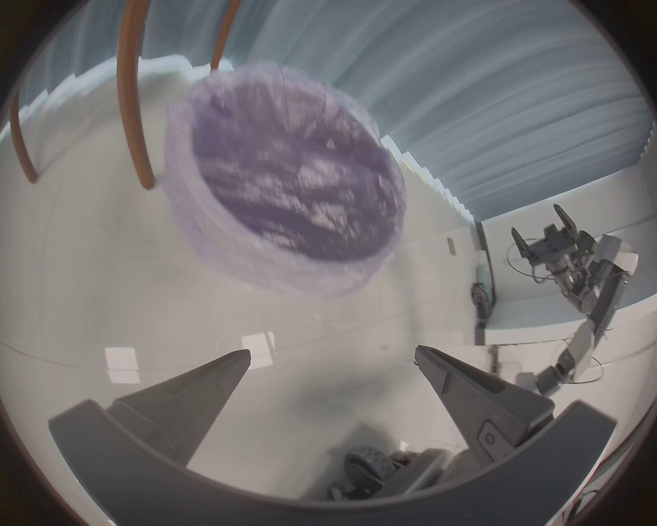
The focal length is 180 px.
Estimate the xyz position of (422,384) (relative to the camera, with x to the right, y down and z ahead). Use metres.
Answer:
(0.362, 0.467, 0.551)

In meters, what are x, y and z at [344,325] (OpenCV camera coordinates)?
(0.037, 0.144, 0.398)

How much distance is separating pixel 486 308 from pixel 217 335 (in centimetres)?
178.5

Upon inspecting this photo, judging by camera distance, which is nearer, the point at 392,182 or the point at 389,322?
the point at 392,182

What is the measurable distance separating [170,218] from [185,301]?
0.15 meters

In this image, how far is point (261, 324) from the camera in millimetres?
295

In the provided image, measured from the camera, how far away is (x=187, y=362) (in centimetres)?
20.9

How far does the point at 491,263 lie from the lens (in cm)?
177.7

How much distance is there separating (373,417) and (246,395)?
366 mm

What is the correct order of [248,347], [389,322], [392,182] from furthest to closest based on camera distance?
[389,322] > [248,347] > [392,182]

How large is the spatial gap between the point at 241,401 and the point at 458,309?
1.15 metres

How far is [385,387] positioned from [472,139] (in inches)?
46.74

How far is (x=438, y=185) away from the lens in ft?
3.62

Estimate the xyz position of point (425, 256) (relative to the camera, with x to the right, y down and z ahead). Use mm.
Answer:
(423, -29, 719)

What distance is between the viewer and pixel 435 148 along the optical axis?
2.471 feet

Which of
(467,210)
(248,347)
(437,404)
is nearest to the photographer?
(248,347)

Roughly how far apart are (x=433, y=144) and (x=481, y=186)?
776 mm

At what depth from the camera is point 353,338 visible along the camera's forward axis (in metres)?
0.41

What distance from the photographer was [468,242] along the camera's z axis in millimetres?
1381

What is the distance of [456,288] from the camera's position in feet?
3.05

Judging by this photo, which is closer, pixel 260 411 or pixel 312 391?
pixel 260 411

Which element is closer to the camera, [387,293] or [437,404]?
[387,293]

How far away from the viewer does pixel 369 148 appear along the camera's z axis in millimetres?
195
